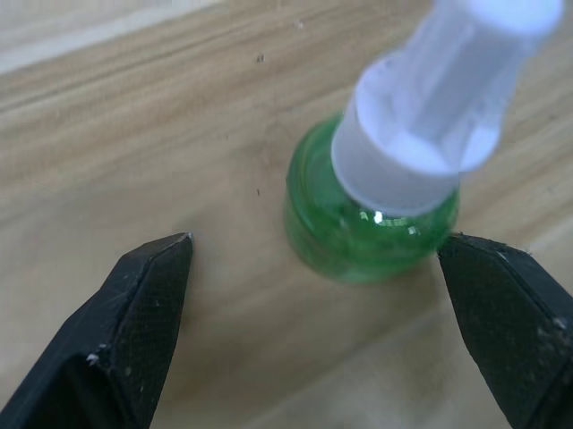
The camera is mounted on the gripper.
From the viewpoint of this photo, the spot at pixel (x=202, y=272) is 10.4 centimeters away.
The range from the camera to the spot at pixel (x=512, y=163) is 12.5 centimeters.
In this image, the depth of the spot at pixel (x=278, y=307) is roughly 10.2 centimeters.
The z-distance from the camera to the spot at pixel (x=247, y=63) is 13.3 centimeters.
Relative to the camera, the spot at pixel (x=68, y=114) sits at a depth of 12.2 centimeters.
